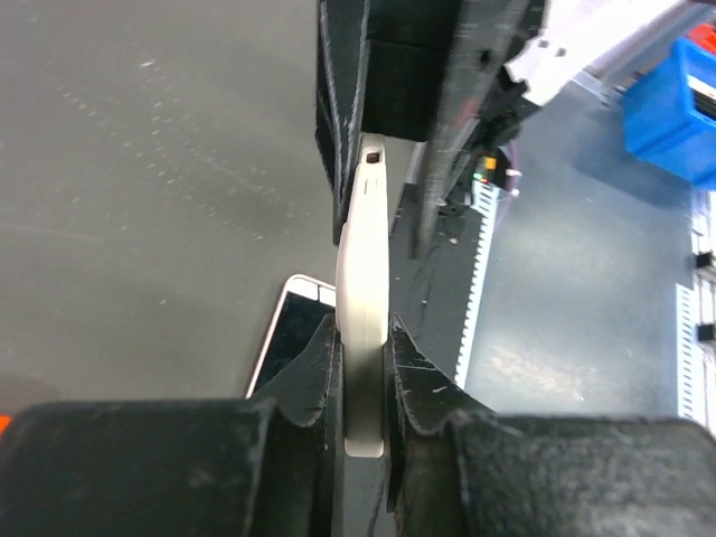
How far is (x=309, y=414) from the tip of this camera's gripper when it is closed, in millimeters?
81

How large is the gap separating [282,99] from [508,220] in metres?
0.325

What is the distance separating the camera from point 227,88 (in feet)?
1.587

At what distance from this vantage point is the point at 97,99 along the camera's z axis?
16.82 inches

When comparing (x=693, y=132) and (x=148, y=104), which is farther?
(x=693, y=132)

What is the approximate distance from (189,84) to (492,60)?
403 millimetres

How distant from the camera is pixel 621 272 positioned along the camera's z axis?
0.634 metres

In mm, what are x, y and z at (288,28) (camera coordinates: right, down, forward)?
(-94, -299, 538)

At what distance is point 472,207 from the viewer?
22.04 inches

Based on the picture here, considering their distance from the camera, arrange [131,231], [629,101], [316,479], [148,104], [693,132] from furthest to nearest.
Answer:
[629,101] → [693,132] → [148,104] → [131,231] → [316,479]

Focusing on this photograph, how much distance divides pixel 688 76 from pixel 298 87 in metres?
0.582

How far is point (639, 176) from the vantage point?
0.718 meters

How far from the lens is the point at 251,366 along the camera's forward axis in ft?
1.343

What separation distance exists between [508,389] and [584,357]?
13.4 centimetres

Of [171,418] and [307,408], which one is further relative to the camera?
[307,408]

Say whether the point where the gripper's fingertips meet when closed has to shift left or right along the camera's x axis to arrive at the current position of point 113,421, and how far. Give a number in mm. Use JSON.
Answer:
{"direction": "left", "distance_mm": 21}

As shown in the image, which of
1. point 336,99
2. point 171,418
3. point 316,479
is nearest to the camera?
point 171,418

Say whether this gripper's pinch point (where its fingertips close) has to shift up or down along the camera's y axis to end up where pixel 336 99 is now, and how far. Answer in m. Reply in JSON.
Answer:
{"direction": "up", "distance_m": 0.086}

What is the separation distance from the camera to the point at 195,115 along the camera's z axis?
1.509 ft

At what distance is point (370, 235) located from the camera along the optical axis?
11.5cm

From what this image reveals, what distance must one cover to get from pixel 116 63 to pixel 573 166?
61.6 cm

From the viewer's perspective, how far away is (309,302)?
439 mm

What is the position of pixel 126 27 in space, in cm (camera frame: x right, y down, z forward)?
(-25.2, -25.7, 46.0)

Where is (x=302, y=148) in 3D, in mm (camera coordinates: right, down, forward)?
(-70, -138, 498)

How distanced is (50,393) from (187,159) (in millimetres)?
243

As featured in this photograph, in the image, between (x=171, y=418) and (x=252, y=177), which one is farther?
(x=252, y=177)

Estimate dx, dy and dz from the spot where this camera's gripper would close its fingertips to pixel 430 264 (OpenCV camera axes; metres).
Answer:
(0.077, -0.025, 0.362)
